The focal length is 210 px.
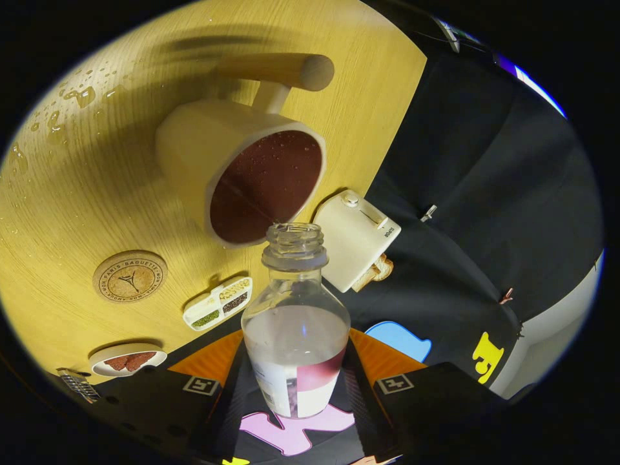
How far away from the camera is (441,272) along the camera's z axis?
850 millimetres

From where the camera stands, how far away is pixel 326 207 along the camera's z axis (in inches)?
16.35

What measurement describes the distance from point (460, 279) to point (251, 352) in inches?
43.95

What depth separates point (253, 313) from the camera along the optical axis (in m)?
0.101

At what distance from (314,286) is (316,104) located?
243 millimetres

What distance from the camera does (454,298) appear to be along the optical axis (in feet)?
2.530

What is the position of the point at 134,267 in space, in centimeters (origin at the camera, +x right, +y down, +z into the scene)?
(-17.9, 3.9, 15.9)

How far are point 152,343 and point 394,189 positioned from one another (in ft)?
4.082

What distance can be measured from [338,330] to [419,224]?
3.550 feet

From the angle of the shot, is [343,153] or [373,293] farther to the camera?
[373,293]

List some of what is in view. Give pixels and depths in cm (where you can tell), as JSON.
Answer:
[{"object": "cup", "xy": [242, 172]}, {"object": "bottle", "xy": [297, 322], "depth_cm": 9.3}]

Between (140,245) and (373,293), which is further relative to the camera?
(373,293)

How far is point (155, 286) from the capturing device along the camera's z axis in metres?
0.198

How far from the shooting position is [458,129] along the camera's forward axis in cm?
71.2

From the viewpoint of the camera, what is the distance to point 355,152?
15.67 inches

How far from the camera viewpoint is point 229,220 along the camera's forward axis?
0.381ft

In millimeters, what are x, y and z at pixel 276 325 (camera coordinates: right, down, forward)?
(-16, 52, 93)

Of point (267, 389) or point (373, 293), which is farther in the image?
point (373, 293)
